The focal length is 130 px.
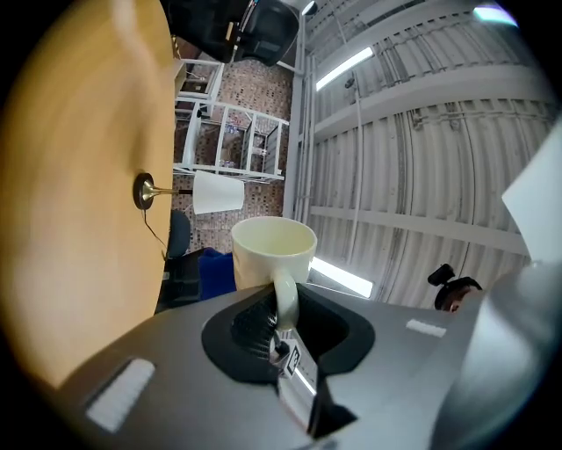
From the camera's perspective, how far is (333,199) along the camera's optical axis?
2.347 metres

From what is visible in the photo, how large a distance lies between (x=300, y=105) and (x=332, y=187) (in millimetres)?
2187

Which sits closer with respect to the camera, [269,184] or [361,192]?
[361,192]

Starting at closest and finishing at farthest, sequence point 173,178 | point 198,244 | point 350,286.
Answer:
1. point 350,286
2. point 173,178
3. point 198,244

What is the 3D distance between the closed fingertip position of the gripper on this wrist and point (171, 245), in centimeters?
120.4

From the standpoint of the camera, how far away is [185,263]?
2.964ft

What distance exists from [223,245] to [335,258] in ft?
6.770

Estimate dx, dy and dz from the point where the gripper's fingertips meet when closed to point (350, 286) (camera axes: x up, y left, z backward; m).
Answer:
(-0.709, -0.774, -1.231)

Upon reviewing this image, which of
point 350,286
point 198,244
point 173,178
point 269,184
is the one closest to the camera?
point 350,286

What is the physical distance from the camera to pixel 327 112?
2313 millimetres

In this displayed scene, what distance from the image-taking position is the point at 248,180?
7.536 ft

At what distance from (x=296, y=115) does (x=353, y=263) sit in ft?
10.644

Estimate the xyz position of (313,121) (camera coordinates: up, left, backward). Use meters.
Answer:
(1.895, -0.577, -2.177)

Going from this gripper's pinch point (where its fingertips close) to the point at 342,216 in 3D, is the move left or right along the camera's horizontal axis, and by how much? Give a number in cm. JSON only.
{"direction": "right", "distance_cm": 86.9}

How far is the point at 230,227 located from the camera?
2305 mm

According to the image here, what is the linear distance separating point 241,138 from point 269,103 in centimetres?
105.1

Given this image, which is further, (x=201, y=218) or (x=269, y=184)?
(x=269, y=184)

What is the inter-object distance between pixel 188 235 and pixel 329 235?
2217mm

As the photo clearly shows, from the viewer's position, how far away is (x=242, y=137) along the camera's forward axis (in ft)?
7.039

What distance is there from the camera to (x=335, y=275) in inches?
61.44

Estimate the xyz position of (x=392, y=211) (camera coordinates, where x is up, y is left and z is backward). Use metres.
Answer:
(0.114, -1.423, -1.445)

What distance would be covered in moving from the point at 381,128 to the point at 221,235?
3124 mm

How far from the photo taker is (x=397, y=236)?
1380mm

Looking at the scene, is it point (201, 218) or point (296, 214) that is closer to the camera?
point (201, 218)

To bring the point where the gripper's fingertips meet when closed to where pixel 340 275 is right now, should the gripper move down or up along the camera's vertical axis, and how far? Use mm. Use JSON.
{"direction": "down", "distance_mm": 630}

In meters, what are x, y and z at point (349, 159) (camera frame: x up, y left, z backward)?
(1.035, -1.126, -2.012)

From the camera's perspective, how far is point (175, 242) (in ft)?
2.992
